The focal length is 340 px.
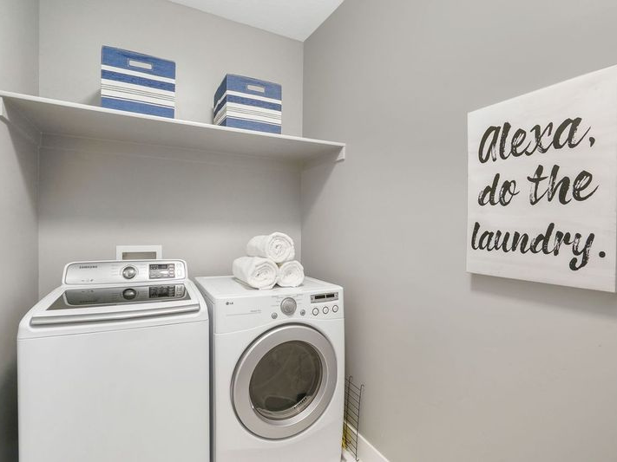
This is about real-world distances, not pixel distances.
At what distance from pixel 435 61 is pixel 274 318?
1.32 m

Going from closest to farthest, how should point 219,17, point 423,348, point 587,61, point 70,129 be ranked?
point 587,61, point 423,348, point 70,129, point 219,17

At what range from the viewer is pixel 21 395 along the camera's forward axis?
1172mm

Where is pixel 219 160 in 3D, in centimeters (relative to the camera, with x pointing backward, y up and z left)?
(-225, 46, 59)

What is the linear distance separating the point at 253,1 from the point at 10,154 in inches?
59.7

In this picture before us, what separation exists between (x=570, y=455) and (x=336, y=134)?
176 cm

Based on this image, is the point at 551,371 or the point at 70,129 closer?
the point at 551,371

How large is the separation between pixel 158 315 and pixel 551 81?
5.23 ft

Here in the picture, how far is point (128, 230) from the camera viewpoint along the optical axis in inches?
79.8

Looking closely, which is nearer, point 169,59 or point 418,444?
point 418,444

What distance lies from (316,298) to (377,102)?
1.04m

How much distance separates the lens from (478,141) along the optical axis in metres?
1.21

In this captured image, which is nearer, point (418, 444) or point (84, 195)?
point (418, 444)

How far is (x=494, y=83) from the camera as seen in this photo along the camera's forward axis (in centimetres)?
119

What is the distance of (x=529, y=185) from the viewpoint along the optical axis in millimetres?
1056

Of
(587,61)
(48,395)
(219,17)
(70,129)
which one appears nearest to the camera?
(587,61)

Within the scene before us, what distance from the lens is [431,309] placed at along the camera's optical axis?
1447 mm

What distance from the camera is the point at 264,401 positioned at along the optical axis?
167 centimetres

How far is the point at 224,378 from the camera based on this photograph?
59.3 inches

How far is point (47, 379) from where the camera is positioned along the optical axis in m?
1.20

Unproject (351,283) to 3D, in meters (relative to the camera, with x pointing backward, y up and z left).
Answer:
(-1.96, -0.30, -0.25)

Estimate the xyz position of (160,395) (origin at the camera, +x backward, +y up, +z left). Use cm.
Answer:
(-136, -66, 59)

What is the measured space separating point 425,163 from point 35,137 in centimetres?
193
